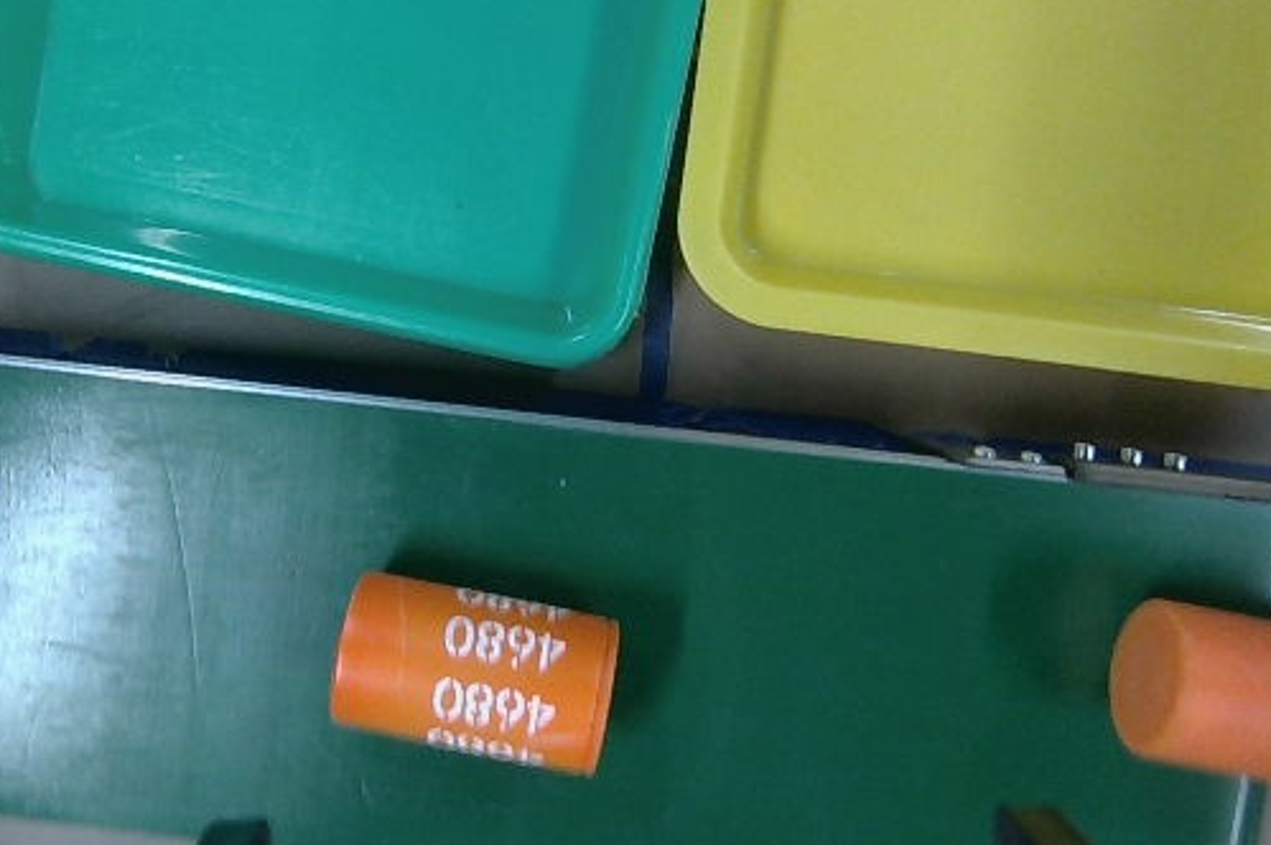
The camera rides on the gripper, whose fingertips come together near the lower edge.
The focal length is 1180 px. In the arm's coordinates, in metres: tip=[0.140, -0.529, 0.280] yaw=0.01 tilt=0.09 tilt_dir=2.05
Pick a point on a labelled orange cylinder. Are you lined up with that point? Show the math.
Labelled orange cylinder: pixel (457, 668)
Where the gripper would land: (605, 572)
Error right in the picture ≈ -0.044 m
Error up in the picture ≈ -0.023 m
Picture right, in the arm's axes = (cos(yaw), sin(yaw)) = (cos(0.01), sin(0.01)) = (1.000, 0.010)
Picture up, in the arm's axes = (-sin(yaw), cos(yaw)) = (-0.010, 1.000)
Move = error right × picture right + error up × picture up = -0.044 × (1.000, 0.010) + (-0.023) × (-0.010, 1.000) = (-0.044, -0.023) m
New position = tip + move = (0.140, -0.529) + (-0.044, -0.023) = (0.096, -0.552) m
Distance to move = √((-0.044)² + (-0.023)²) = 0.050 m
Lined up (within 0.02 m)? 0.050 ≥ 0.02, so no
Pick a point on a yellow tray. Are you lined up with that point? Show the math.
Yellow tray: pixel (1017, 113)
Where the gripper would land: (605, 572)
Error right in the picture ≈ 0.150 m
Error up in the picture ≈ 0.152 m
Picture right, in the arm's axes = (cos(yaw), sin(yaw)) = (cos(0.01), sin(0.01)) = (1.000, 0.010)
Picture up, in the arm's axes = (-sin(yaw), cos(yaw)) = (-0.010, 1.000)
Move = error right × picture right + error up × picture up = 0.150 × (1.000, 0.010) + 0.152 × (-0.010, 1.000) = (0.148, 0.153) m
New position = tip + move = (0.140, -0.529) + (0.148, 0.153) = (0.288, -0.376) m
Distance to move = √(0.148² + 0.153²) = 0.213 m
Lined up (within 0.02 m)? 0.213 ≥ 0.02, so no
